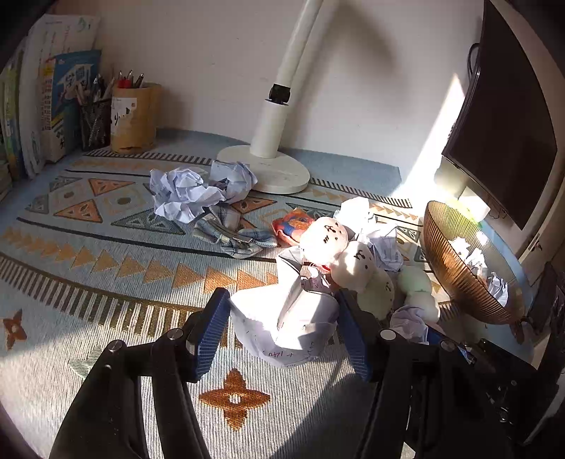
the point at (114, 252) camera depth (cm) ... 16
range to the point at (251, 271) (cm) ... 19
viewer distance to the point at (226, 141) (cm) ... 39
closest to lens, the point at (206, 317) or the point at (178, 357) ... point at (178, 357)
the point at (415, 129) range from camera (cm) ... 41
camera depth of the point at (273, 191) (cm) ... 30
